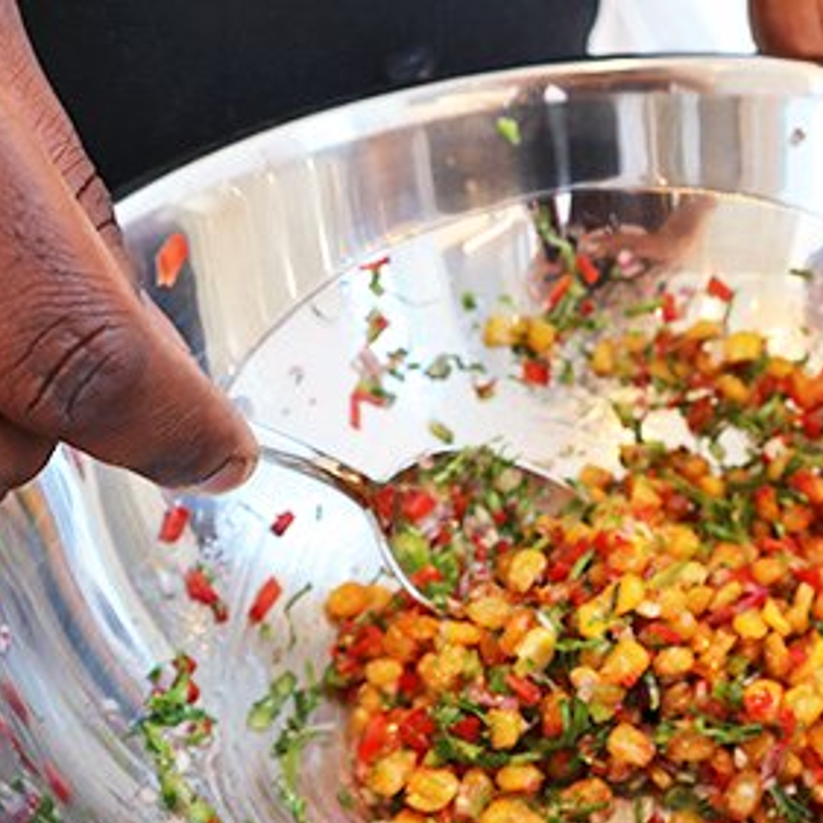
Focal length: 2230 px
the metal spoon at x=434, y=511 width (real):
3.7 centimeters
